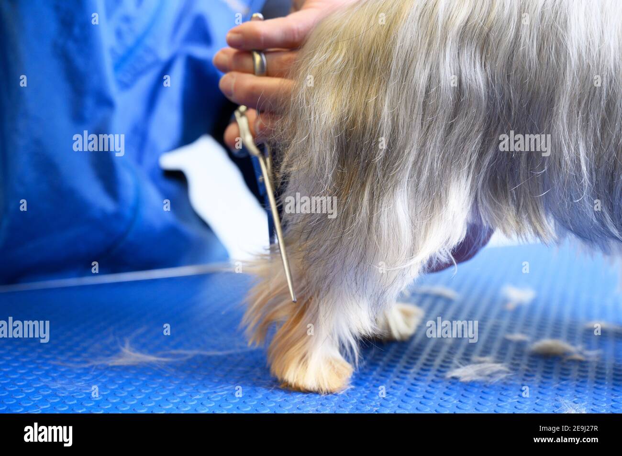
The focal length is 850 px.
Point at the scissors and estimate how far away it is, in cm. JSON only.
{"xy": [264, 161], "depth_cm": 55.0}
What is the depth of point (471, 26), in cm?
46.7
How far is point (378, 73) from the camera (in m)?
0.476
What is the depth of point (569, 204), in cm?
47.8
